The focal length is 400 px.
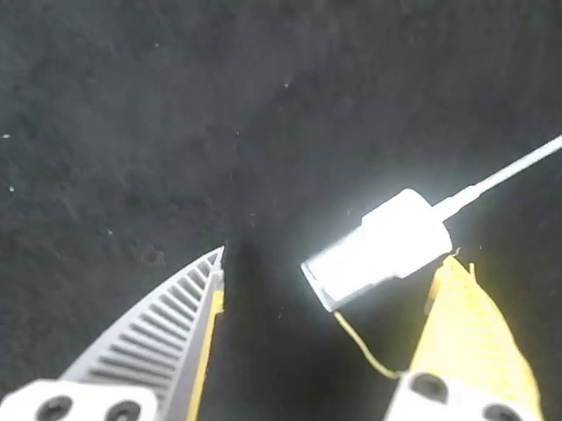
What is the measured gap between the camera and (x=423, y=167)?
0.438ft

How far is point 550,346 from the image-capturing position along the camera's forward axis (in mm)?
140

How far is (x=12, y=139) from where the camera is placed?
0.131 m

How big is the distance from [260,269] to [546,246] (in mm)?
99

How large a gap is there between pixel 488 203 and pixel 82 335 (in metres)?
0.145

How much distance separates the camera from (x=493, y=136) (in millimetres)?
133

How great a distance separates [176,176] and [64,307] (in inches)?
2.32

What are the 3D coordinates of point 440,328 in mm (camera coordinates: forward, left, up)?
(97, -41, -30)

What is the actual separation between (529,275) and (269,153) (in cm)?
9.9

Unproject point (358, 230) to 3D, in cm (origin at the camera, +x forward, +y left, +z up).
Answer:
(13.3, -2.9, -0.8)

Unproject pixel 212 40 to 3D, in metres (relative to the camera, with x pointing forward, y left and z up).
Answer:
(0.128, 0.018, 0.052)

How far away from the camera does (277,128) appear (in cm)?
13.1

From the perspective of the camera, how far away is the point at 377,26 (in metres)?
0.128

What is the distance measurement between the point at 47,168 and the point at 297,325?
0.099m

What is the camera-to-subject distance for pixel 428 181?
0.134m

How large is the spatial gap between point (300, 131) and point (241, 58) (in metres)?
0.030

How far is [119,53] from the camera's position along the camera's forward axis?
128 millimetres

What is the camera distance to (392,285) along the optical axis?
0.138 meters
